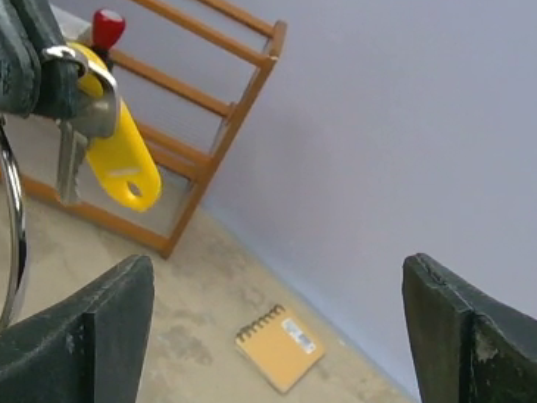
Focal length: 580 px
(1) What's the grasp width for the tan spiral notebook located at <277, 341>, in inches? A rough figure will do.
Solution: ~3 inches
(2) how far away is the tan spiral notebook located at <277, 341> from the camera in this shot
(in inches) A rough figure will do.
Solution: ~27 inches
(3) what depth is the yellow tag located at <119, 159> at
(in inches) A rough figure will do.
Solution: ~6 inches
(4) Can you measure the tan spiral notebook located at <277, 341> to the yellow tag located at <119, 159>, in inches? A rough figure will do.
Solution: ~22 inches
